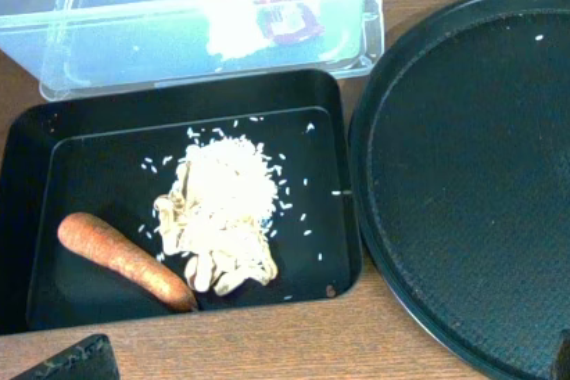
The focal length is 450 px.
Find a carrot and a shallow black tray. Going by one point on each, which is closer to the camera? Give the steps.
Carrot: at (92, 239), depth ≈ 32.8 cm
Shallow black tray: at (82, 142), depth ≈ 39.5 cm
Depths: 32.8 < 39.5
Closer to the camera: carrot
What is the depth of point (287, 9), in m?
0.336
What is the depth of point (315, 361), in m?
0.316
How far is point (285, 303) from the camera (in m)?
0.327
